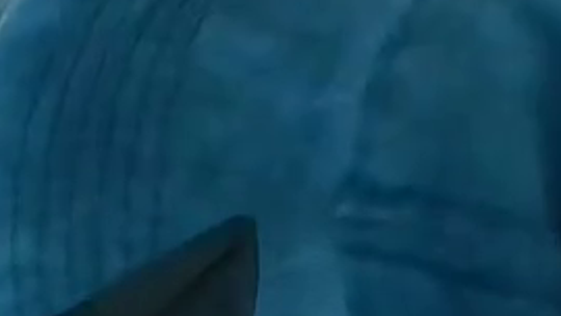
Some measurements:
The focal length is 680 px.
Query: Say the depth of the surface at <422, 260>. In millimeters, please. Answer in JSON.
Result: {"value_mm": 108}
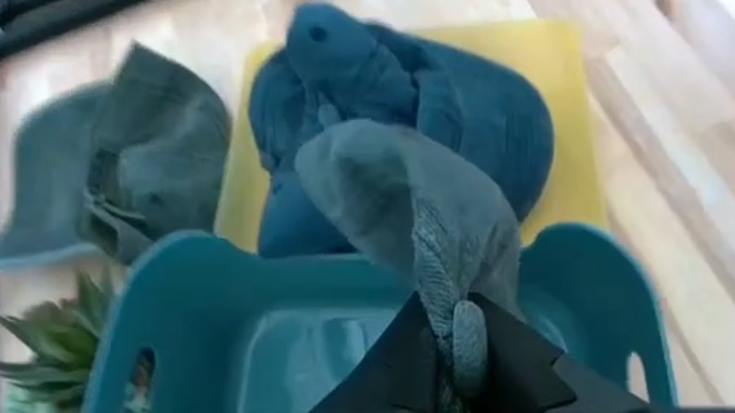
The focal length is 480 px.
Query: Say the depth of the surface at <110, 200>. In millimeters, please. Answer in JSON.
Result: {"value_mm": 422}
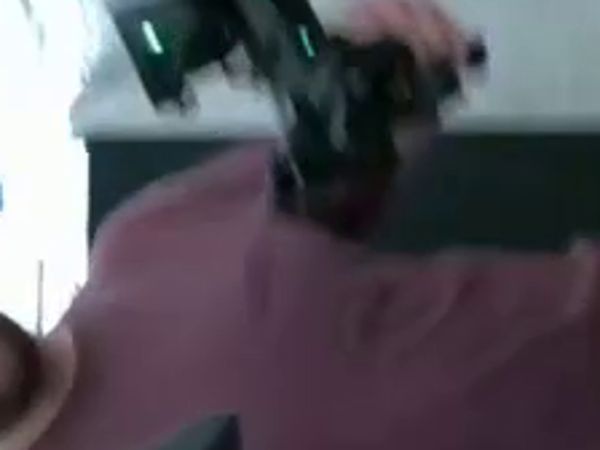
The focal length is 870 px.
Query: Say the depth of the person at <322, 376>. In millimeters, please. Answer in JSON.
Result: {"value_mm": 615}
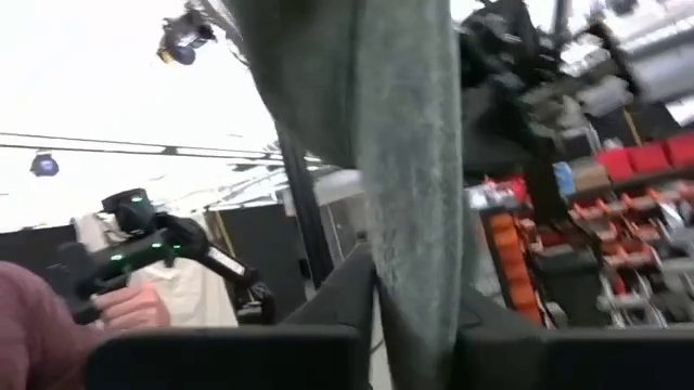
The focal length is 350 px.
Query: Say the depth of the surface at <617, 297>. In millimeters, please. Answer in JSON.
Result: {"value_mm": 1942}
